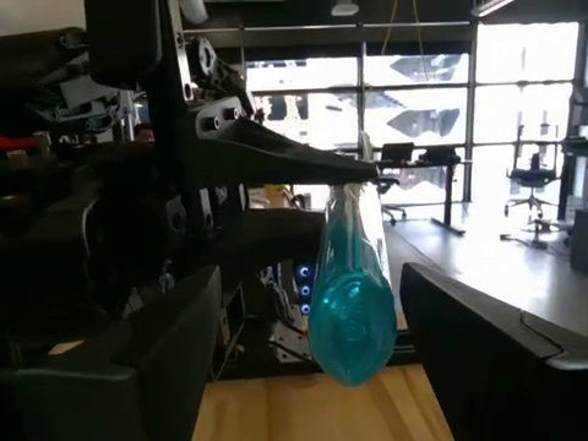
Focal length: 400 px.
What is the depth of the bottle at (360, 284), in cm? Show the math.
True size: about 1.8 cm
Endpoints: (315, 284), (388, 284)
Apparent size = 388 - 315 = 73 px
Distance from the camera = focal length * true size / apparent size = 400 * 1.8 / 73 = 9.9 cm
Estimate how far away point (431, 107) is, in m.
4.172
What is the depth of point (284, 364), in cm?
58.5
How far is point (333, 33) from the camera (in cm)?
394.1
